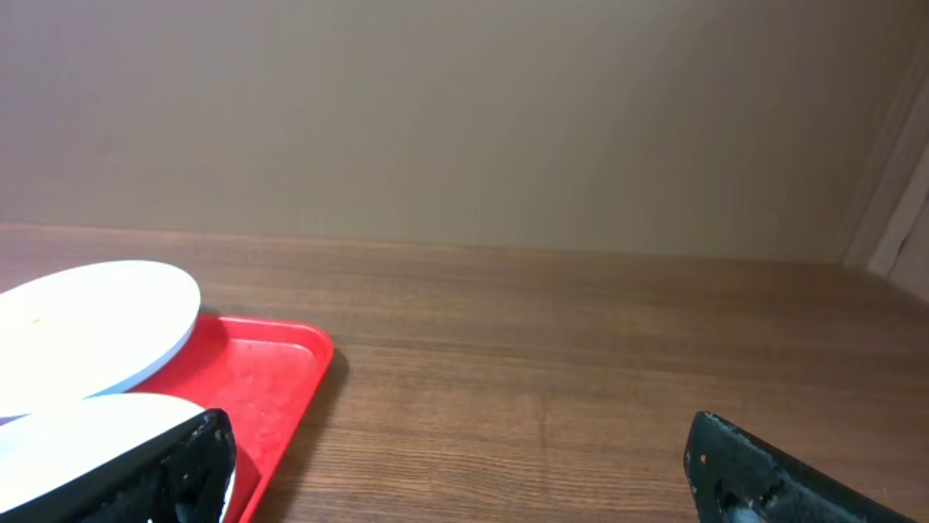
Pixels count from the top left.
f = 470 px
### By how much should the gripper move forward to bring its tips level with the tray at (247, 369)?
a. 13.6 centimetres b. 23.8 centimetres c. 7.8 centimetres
b

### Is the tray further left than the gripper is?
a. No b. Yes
b

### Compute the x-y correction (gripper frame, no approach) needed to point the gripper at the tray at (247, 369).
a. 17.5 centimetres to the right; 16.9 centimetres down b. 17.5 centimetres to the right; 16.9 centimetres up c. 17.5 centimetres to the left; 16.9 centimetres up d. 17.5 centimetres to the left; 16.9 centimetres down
d

